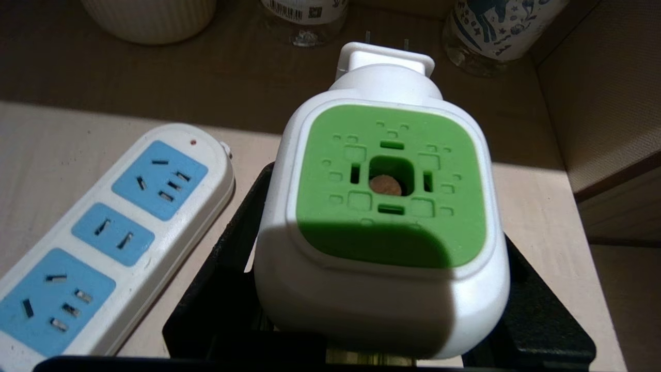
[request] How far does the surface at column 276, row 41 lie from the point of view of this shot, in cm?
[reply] 25.5 cm
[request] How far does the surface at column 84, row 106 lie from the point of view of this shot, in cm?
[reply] 20.6 cm
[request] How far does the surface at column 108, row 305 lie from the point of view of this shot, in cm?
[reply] 13.6 cm
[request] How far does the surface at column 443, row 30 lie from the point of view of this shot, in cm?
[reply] 27.6 cm
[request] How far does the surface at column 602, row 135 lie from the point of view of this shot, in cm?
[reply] 21.7 cm
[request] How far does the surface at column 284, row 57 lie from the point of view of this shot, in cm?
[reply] 24.9 cm
